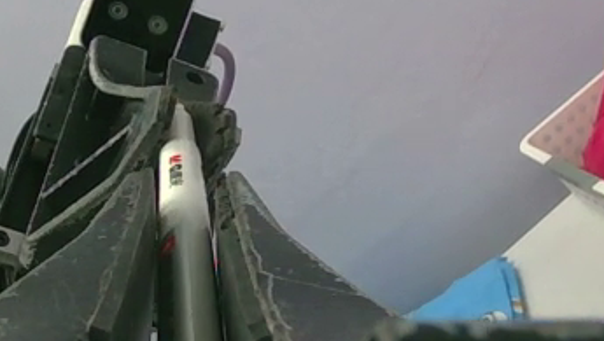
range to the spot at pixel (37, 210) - 9.2 in
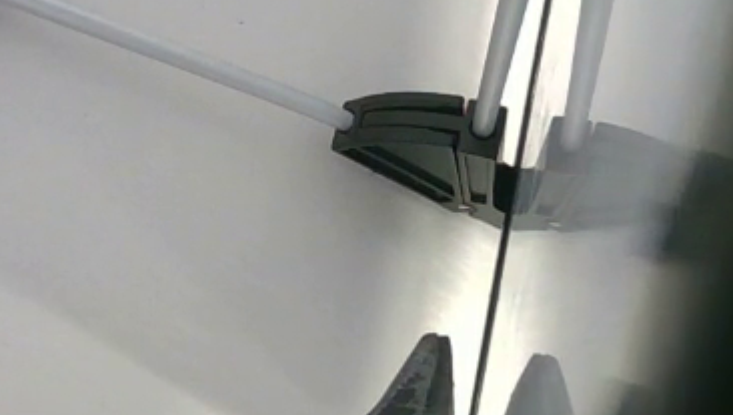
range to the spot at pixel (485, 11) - 9.8 in
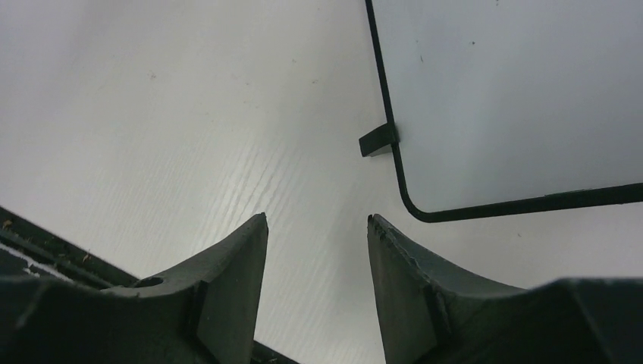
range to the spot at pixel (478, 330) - 2.0 in
